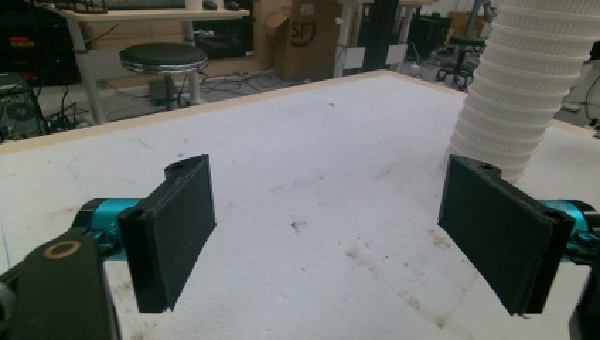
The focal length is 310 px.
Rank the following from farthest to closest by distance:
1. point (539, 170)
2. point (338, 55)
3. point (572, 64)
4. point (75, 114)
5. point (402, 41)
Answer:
point (402, 41) → point (338, 55) → point (75, 114) → point (539, 170) → point (572, 64)

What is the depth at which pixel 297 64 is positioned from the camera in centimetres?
264.8

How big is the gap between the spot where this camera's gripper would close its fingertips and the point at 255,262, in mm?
123

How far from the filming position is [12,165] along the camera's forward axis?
0.288m

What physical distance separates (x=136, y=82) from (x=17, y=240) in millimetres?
2272

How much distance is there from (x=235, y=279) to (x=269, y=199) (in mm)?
90

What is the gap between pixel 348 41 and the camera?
226.5 centimetres

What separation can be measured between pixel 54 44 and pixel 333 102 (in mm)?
2271

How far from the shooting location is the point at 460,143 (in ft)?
1.031

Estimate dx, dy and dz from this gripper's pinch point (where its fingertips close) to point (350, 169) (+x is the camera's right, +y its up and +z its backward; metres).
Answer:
(0.044, 0.008, -0.216)

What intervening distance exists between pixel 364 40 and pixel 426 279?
2.377 meters

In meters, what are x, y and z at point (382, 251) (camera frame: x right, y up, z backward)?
(0.063, -0.062, -0.233)

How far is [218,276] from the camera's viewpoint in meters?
0.202

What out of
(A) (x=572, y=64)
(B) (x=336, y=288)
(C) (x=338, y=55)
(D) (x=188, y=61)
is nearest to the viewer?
(B) (x=336, y=288)

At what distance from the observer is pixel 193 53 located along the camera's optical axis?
1.203 metres

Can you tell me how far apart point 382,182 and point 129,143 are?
277 millimetres

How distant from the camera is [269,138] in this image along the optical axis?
1.235ft

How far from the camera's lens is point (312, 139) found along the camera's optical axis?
383 mm

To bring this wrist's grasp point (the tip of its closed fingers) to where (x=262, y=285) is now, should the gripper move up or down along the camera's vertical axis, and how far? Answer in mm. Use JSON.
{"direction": "down", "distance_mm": 67}

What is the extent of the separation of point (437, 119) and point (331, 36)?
7.850ft

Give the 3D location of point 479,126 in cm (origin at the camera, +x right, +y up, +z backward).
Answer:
(17.1, 4.1, -29.2)

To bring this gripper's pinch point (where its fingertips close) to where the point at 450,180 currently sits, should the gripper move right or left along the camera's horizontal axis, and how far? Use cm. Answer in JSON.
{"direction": "right", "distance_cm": 4.0}

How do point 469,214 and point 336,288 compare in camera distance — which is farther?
point 336,288

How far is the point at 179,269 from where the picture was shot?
0.078m

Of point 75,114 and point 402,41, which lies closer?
point 75,114

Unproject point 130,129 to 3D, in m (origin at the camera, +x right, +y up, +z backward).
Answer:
(-0.203, 0.048, -0.366)

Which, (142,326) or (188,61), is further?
(188,61)
